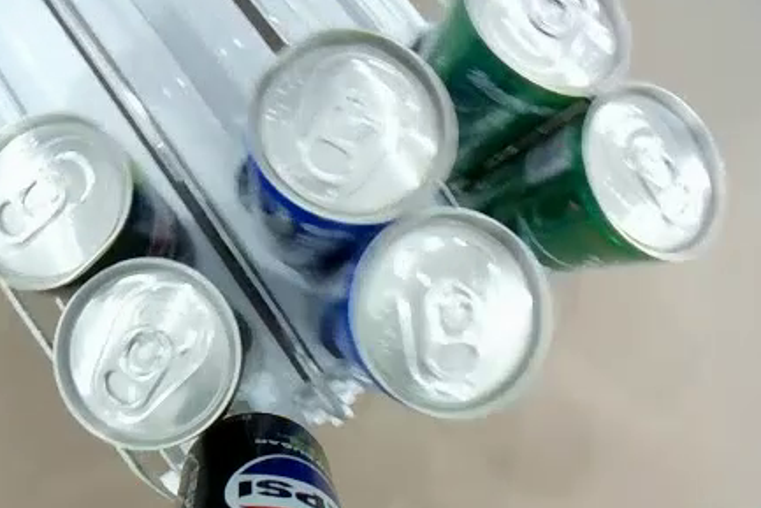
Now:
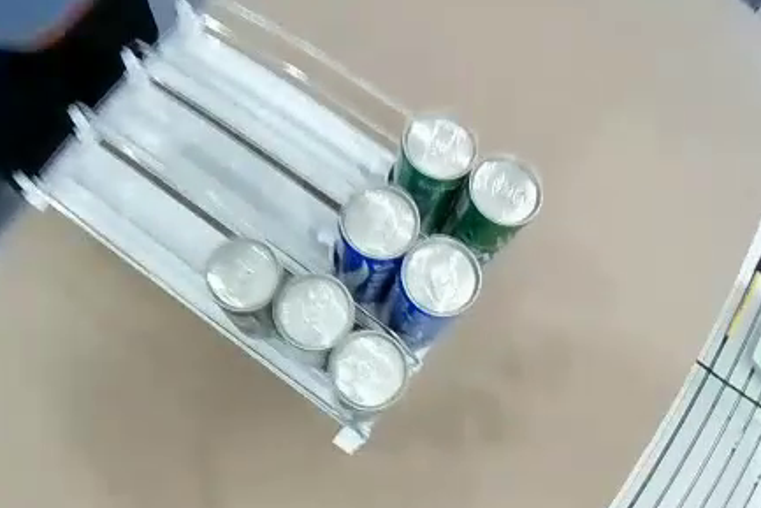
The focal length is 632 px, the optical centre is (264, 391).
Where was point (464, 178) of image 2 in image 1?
[577, 104]
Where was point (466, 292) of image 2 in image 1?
[499, 370]
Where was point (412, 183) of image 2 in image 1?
[458, 70]
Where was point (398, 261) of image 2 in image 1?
[365, 232]
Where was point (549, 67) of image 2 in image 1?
[711, 18]
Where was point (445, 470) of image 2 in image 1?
out of view
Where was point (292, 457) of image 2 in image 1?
[90, 480]
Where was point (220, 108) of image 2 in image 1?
out of view
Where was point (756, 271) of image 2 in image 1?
out of view
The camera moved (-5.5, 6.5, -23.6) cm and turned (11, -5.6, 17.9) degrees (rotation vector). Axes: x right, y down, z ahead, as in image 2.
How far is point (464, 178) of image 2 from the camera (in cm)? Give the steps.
Match in image 1: (577, 104)
Lens distortion: too large to triangulate
Depth by eye ≈ 39.7 cm
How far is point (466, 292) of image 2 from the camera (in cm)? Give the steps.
Match in image 1: (499, 370)
Lens distortion: too large to triangulate
Depth by eye ≈ 38.7 cm
